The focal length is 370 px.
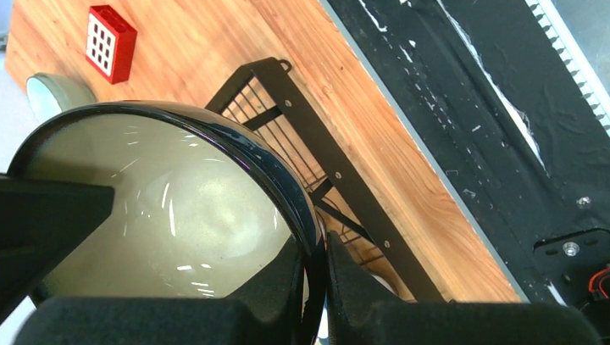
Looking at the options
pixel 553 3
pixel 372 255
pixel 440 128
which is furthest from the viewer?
pixel 372 255

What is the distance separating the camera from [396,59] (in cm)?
37.7

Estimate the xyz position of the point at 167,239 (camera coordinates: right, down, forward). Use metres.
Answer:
(-0.068, 0.033, 0.181)

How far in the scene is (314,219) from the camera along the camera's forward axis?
124 millimetres

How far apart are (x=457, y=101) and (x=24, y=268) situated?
356 mm

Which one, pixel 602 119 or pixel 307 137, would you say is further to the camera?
pixel 307 137

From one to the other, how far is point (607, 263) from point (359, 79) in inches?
12.14

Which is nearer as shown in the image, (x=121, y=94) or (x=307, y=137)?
(x=307, y=137)

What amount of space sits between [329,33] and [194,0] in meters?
0.200

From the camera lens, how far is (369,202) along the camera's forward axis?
426mm

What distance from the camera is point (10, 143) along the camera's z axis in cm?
78.8

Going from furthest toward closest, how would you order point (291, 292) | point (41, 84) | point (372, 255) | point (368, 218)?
point (41, 84)
point (372, 255)
point (368, 218)
point (291, 292)

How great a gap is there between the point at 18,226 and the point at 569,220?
0.421 metres

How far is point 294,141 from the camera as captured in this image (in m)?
0.491

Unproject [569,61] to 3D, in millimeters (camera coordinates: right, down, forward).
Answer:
(220, -92, 297)

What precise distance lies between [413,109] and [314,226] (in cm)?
30.2

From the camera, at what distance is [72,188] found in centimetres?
14.6

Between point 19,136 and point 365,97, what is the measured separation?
2.585 feet

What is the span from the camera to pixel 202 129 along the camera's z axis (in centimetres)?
11.0

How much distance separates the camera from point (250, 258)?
0.584 ft

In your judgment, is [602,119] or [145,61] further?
[145,61]

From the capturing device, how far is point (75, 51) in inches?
26.35

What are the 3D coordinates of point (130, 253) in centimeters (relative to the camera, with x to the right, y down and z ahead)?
(-8.4, 3.9, 17.6)
